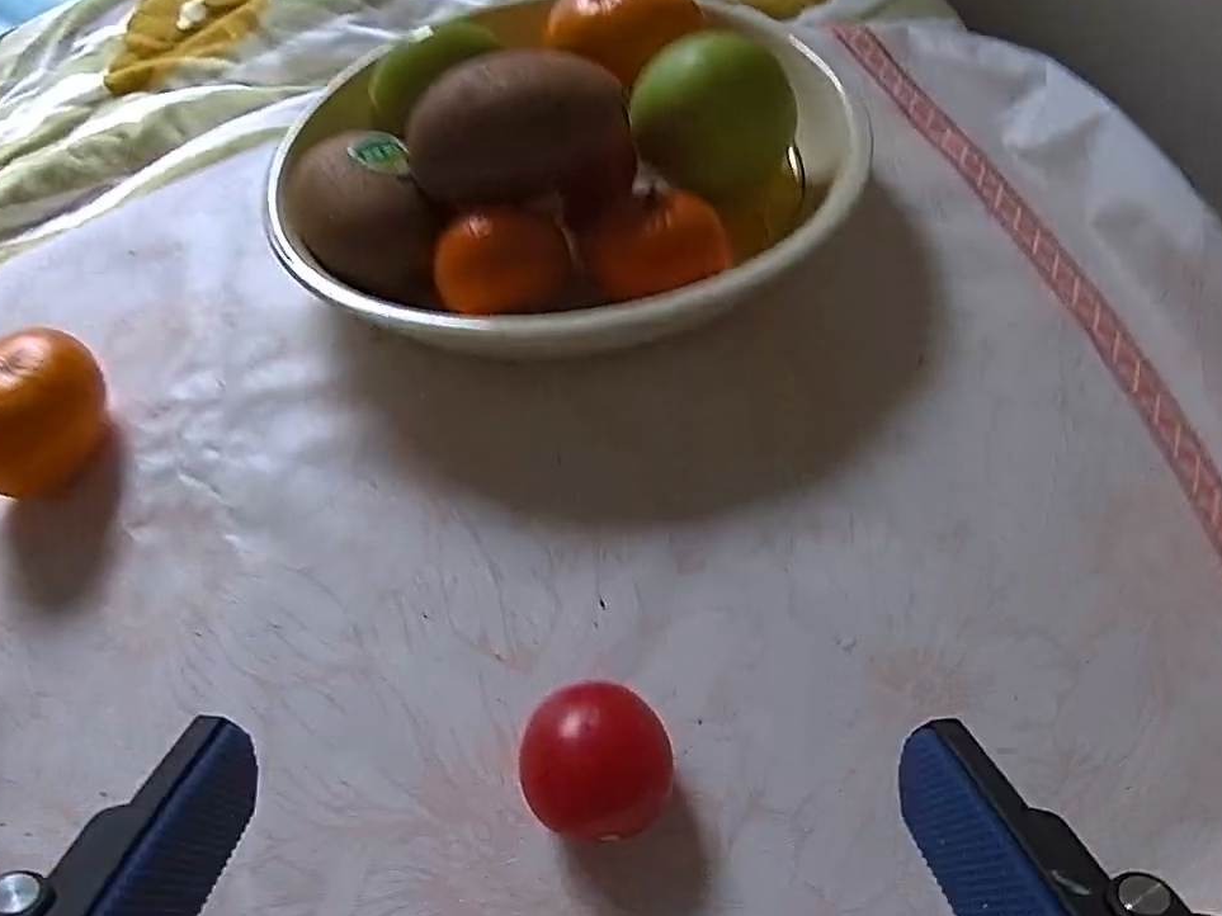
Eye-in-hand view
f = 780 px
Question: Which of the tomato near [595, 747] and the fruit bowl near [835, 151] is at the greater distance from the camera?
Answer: Given the tomato near [595, 747] and the fruit bowl near [835, 151], the farther one from the lens is the fruit bowl.

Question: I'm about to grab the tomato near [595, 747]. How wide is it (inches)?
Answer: To grasp the tomato near [595, 747], the gripper must open about 1.2 in.

